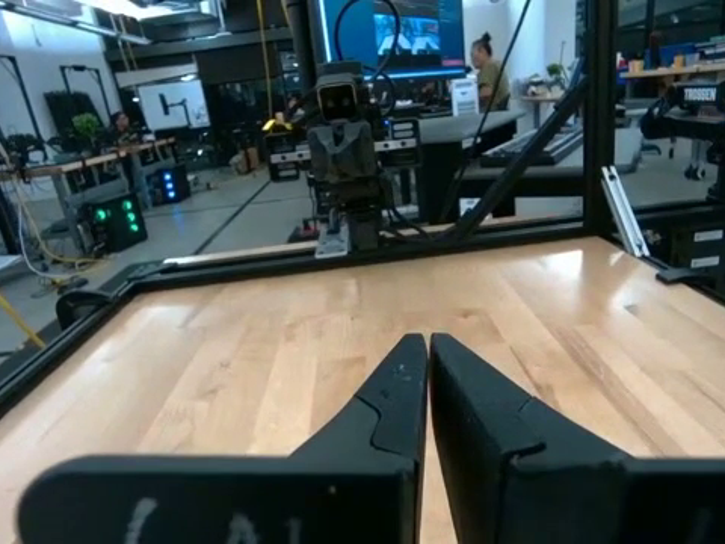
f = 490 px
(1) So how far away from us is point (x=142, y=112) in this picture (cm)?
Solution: roughly 544.2 cm
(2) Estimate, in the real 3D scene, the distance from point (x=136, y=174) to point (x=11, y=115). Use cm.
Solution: roughly 120.1 cm
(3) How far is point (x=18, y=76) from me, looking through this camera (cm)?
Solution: roughly 465.2 cm
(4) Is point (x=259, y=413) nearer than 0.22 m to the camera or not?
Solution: no
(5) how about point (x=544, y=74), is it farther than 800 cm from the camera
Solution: no
